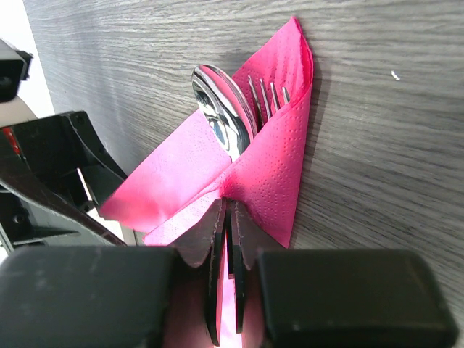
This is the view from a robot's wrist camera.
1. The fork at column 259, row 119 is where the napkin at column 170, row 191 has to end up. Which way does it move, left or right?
Right.
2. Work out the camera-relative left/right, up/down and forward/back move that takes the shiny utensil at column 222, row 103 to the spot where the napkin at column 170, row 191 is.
Left 3.7 centimetres / down 3.9 centimetres / forward 7.7 centimetres.
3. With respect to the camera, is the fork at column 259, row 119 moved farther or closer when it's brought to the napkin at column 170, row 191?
Farther.
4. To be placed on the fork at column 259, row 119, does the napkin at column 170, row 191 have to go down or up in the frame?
Up.
